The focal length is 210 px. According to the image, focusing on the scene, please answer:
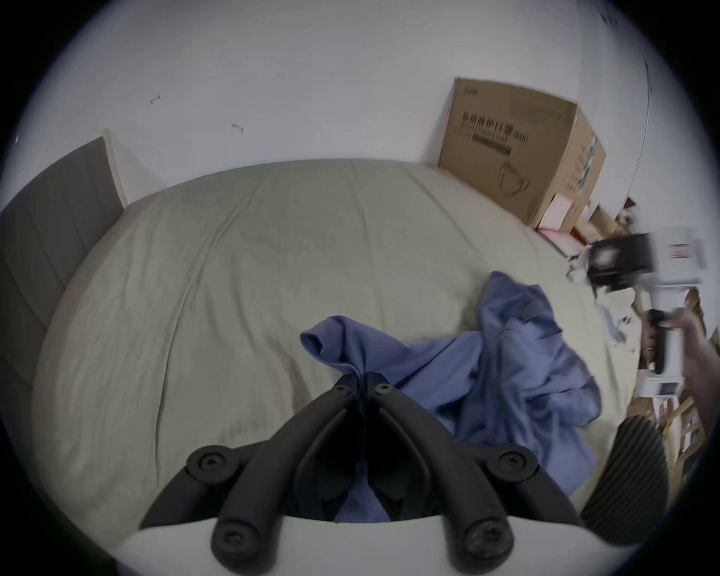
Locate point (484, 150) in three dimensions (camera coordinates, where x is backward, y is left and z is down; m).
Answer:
(-0.659, -0.510, -0.568)

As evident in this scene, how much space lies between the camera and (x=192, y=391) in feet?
0.508

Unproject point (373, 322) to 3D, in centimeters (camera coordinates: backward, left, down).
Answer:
(-24.2, -1.5, 3.9)

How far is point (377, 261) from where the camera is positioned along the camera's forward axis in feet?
1.045

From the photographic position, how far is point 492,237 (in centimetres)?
43.9

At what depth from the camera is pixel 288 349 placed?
20.7cm

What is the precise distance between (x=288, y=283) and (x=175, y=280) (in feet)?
0.631

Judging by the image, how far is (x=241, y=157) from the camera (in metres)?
0.641

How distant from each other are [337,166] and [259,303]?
632mm

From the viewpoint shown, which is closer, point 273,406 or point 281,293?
point 273,406

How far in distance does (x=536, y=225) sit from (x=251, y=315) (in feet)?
2.836

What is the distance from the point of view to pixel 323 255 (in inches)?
12.41

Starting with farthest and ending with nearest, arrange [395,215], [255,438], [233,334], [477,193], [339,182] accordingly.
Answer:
[477,193], [339,182], [395,215], [233,334], [255,438]

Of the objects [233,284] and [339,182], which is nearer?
[233,284]

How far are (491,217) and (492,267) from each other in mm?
292

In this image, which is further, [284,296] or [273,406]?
[284,296]

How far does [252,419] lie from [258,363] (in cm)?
5.7

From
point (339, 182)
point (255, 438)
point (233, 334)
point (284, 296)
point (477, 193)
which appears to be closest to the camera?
point (255, 438)

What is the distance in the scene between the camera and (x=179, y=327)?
19.8cm

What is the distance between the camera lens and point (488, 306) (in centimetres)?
25.4

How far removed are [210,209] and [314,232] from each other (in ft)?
0.992

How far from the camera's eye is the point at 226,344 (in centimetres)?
19.8

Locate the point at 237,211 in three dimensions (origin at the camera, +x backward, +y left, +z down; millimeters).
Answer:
(-399, 270, -170)
